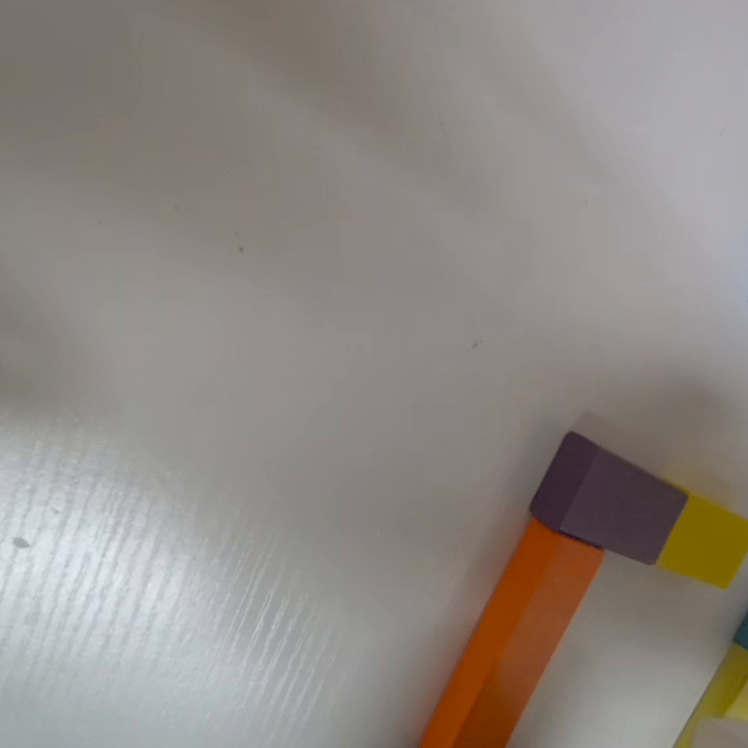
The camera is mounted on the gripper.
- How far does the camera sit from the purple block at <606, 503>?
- 21.8cm.
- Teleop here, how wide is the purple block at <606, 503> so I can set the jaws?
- Around 2.9cm, I'd say.
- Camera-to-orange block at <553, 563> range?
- About 21.6cm.
